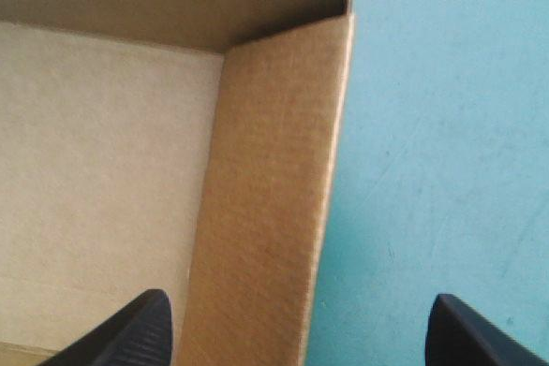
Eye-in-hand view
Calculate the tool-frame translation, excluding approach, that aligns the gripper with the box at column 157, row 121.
Left by 7.6 centimeters; up by 2.6 centimeters.
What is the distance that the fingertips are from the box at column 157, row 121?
Roughly 16.9 centimeters.
